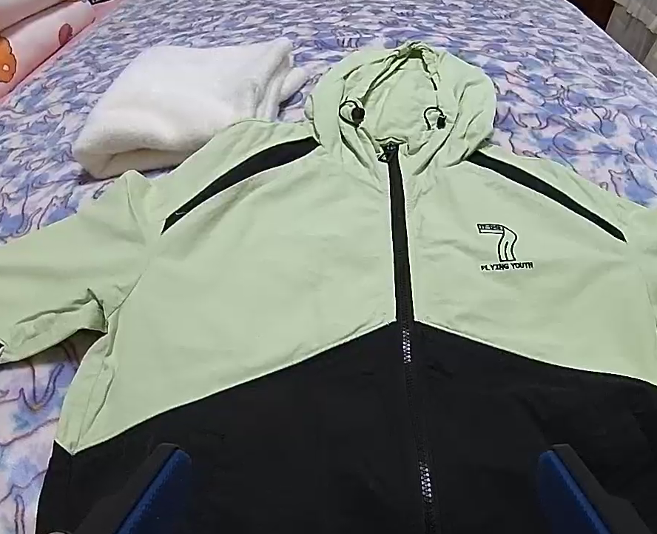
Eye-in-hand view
1. Need depth of the spot at pixel x=458, y=428 from the camera. Answer in centimeters. Number only.
28.4
2. Depth to the spot at pixel x=644, y=79, please. Answer in centimeters. Number only.
70.8
3. How far from the camera would you say the spot at pixel x=448, y=257 is (centimeters)? Number only.
41.4
4. Check: the spot at pixel x=410, y=390 nearer than 10 centimetres to camera? Return a boolean.
False
